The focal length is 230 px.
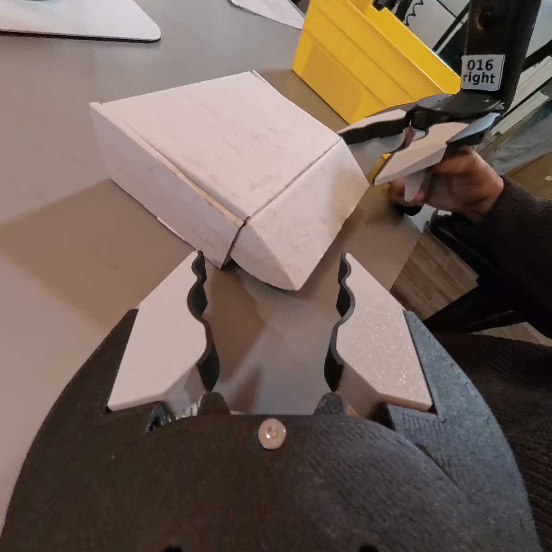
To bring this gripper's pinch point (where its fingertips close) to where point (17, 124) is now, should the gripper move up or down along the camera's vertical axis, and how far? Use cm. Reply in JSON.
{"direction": "up", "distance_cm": 8.8}

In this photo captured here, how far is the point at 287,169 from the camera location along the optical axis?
6.27 inches

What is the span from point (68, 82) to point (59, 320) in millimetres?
202

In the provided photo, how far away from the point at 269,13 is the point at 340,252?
0.545 meters

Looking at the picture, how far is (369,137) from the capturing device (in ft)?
0.826

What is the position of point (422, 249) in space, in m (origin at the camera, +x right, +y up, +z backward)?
(1.095, 0.198, -1.728)

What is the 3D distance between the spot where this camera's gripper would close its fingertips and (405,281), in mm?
1560

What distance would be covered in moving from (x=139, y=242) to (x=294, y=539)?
0.166m

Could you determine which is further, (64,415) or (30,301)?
(30,301)

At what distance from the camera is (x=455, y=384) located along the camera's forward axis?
2.53 inches

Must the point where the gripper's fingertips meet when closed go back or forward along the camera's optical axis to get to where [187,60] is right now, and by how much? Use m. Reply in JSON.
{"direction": "forward", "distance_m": 0.121}

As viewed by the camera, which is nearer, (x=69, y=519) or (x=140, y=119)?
(x=69, y=519)

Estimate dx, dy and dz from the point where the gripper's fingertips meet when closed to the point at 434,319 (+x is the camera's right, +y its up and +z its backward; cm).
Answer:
(30.9, -10.0, -30.0)

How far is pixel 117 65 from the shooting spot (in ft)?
0.730

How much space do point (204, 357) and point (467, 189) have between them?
0.330m

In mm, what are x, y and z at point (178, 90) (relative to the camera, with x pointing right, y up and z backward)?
(-66, 126, -157)

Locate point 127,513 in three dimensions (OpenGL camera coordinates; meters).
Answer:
(-0.025, -0.041, -0.040)

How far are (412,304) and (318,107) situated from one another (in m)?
1.359

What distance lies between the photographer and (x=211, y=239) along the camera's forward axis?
0.151m

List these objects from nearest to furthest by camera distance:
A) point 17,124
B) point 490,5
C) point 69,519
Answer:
point 69,519, point 17,124, point 490,5

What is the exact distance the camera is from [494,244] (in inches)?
11.37

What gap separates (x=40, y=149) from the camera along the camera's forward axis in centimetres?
15.7

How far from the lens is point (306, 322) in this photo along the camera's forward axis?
0.183 meters

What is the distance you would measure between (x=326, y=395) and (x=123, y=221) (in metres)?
0.167

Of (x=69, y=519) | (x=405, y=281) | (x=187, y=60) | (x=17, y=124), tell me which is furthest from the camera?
(x=405, y=281)

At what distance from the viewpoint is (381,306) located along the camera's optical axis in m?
0.091

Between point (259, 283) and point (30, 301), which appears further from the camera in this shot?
point (259, 283)
